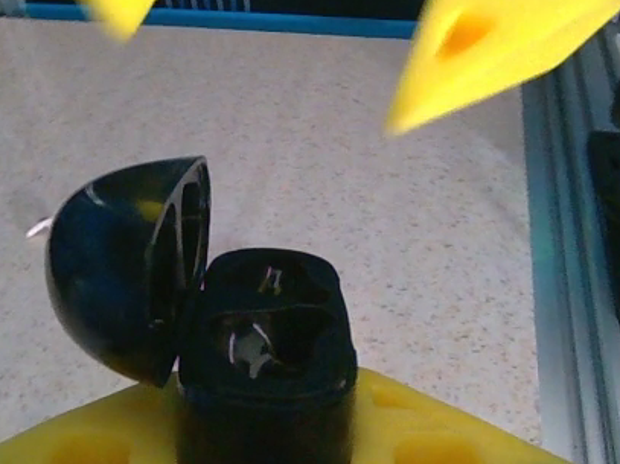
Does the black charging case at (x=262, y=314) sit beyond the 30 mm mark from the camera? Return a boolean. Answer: True
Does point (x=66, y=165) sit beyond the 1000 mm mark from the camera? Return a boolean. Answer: False
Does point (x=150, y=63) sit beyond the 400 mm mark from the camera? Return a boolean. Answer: True
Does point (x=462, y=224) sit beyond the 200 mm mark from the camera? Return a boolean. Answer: True
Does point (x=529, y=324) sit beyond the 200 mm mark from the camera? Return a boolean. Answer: True
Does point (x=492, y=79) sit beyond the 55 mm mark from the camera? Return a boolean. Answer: True
